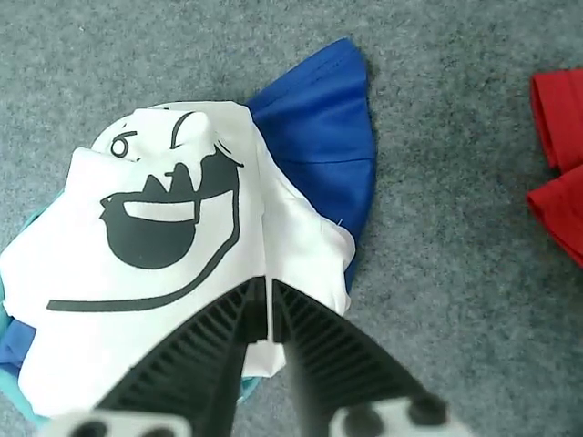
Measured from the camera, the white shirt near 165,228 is 18.2 centimetres away.
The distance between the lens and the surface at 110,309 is 16.9 centimetres.
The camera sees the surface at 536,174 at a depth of 24.4 centimetres.
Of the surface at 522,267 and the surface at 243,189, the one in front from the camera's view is the surface at 243,189.
